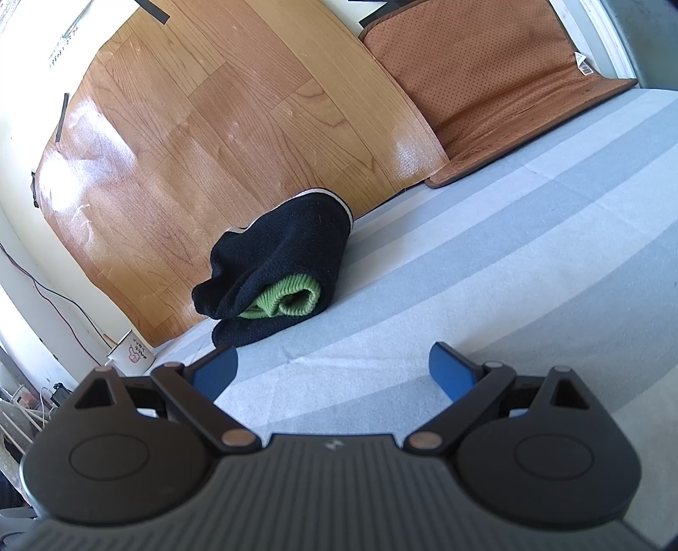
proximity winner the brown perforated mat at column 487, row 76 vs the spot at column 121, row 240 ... The brown perforated mat at column 487, row 76.
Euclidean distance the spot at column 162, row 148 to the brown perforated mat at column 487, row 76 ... 53 centimetres.
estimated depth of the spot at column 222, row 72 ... 40 centimetres.
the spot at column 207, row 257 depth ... 55 centimetres.
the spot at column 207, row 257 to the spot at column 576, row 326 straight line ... 56 centimetres.
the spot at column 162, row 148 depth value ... 45 centimetres.
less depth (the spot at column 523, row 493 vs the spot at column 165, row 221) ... The spot at column 523, row 493.
